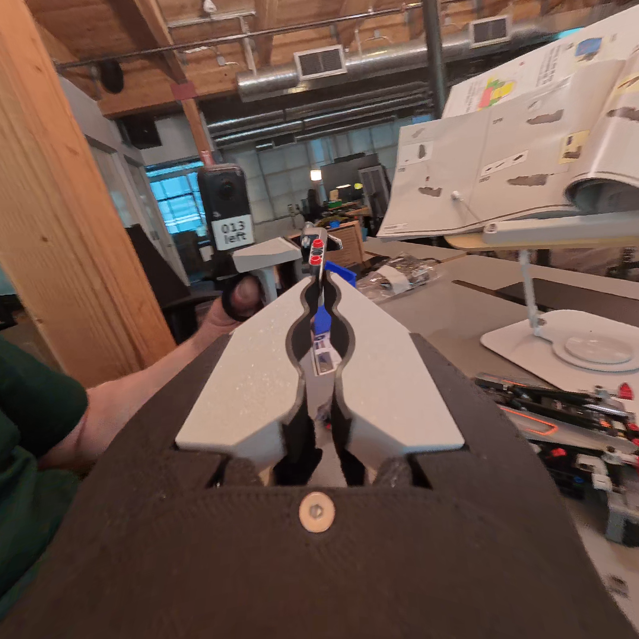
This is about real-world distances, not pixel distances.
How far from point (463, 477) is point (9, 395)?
40.4 cm

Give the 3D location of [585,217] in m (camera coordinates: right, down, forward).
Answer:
(0.250, -0.098, 0.277)

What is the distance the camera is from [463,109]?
0.448 m

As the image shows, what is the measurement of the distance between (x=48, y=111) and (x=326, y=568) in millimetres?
830

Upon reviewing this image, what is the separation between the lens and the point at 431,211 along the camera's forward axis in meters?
0.420

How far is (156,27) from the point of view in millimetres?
2999

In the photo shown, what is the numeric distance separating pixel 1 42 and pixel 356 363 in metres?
0.806

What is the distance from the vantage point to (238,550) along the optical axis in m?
0.047

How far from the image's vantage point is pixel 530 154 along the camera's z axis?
1.102 ft

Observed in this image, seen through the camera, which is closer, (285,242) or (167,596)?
(167,596)

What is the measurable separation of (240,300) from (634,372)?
16.48 inches

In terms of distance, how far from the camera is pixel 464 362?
1.368 ft

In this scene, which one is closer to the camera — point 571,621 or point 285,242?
point 571,621

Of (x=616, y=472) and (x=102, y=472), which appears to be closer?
(x=102, y=472)

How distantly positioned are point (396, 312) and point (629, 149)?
415 mm

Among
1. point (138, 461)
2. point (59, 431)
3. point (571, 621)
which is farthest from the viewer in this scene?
point (59, 431)

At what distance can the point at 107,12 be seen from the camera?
3.054 meters

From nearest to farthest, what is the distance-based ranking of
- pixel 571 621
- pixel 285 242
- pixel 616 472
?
pixel 571 621 → pixel 285 242 → pixel 616 472

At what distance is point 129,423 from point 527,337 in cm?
49.6

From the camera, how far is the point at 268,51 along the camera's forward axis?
3.947m

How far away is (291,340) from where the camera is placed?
94 mm

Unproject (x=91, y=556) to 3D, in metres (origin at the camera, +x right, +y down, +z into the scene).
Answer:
(-0.036, 0.037, 0.050)

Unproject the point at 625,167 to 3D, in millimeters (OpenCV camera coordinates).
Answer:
(241, -121, 230)
